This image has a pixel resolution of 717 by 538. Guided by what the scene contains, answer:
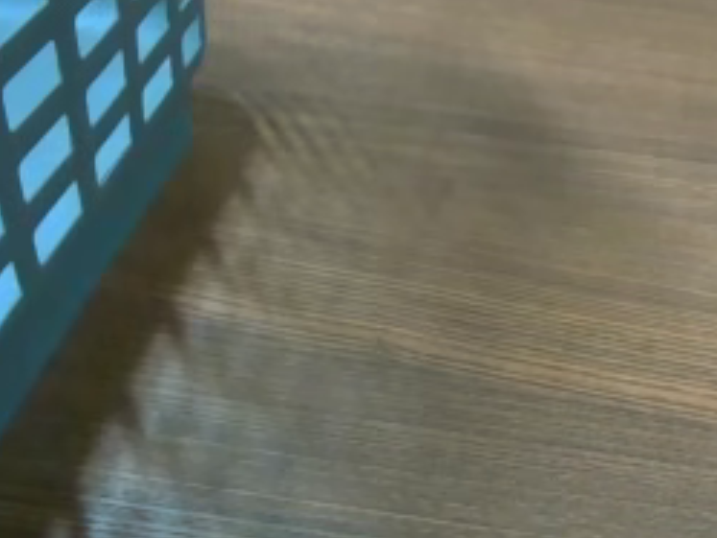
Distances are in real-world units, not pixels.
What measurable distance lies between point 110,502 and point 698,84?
0.314m

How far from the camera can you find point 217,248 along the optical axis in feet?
1.177

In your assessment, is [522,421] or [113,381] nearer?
[522,421]

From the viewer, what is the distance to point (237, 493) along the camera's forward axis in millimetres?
280

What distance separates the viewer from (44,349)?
0.313 m

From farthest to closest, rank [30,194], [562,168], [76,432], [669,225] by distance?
[562,168]
[669,225]
[76,432]
[30,194]

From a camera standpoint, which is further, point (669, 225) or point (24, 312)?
point (669, 225)

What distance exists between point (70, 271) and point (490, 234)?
5.68 inches

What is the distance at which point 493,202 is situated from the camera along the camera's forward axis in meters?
0.371

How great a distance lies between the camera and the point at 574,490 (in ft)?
0.886

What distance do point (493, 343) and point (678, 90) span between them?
0.190 metres

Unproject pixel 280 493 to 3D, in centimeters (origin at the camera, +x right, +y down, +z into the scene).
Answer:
(-2.1, 6.5, 27.9)

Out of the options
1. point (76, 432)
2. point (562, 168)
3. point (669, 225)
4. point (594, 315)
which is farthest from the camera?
point (562, 168)

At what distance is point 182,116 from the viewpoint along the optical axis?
38.1cm

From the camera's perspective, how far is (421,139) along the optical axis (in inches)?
15.93

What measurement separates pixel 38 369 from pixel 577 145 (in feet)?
0.735

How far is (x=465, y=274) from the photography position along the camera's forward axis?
341 mm

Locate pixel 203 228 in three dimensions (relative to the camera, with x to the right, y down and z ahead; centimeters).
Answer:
(-5.5, -1.5, 36.7)

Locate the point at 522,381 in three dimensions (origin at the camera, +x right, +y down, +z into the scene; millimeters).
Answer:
(54, 37, 302)

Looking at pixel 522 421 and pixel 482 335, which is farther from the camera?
pixel 482 335

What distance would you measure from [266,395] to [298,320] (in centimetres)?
3.3

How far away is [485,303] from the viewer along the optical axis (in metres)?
0.330

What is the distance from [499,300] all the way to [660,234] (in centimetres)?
7.4
